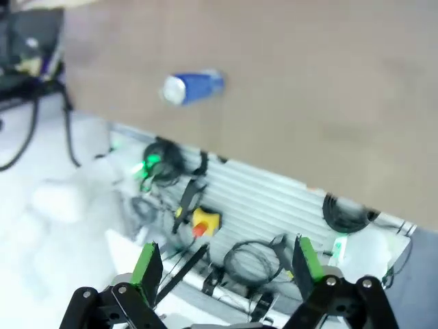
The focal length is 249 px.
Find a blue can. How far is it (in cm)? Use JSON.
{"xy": [191, 87], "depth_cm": 36.4}
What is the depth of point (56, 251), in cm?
140.0
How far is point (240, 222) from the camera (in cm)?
74.8
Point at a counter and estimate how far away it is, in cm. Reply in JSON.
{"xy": [308, 89], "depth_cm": 39.6}
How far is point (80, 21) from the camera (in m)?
0.55
